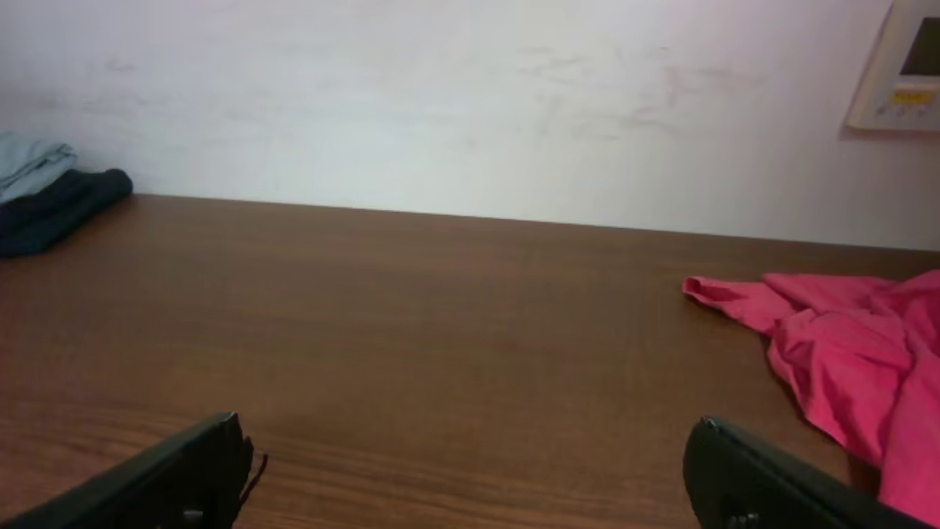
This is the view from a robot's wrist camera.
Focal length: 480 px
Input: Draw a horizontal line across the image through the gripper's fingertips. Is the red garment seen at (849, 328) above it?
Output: Yes.
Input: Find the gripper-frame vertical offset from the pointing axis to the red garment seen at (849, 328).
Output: You'd move 5.1 in down.
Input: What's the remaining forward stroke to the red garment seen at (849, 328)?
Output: 9.8 in forward.
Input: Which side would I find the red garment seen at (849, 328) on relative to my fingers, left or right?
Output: I'm going with right.
